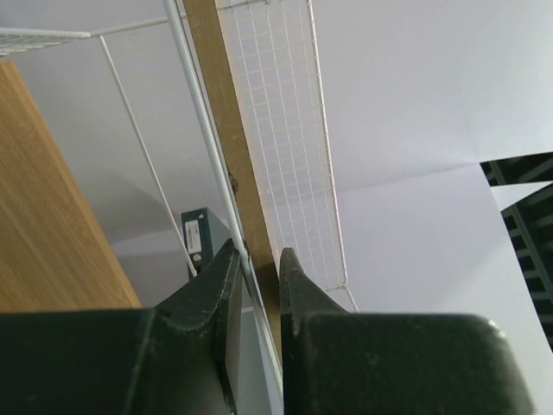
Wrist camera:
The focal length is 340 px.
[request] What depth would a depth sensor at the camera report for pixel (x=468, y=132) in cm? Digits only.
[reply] 69.7
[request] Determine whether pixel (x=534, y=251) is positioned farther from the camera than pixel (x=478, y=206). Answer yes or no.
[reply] yes
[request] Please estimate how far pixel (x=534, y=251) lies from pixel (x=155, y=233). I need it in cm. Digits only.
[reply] 252.1
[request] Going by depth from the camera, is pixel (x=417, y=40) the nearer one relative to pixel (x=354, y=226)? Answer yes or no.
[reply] yes
